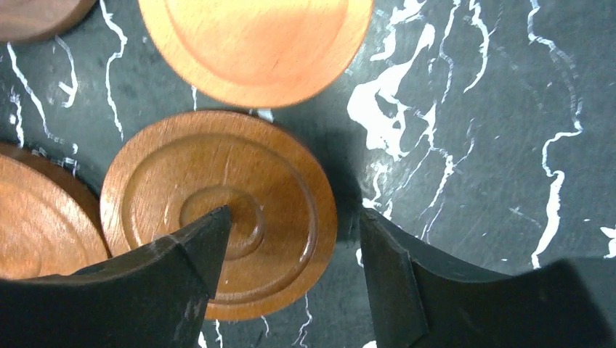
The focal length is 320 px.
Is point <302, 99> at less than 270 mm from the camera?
Yes
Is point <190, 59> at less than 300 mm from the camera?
Yes
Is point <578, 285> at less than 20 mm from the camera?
No
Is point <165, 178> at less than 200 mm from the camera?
Yes
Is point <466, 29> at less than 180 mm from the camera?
Yes
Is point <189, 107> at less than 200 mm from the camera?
Yes
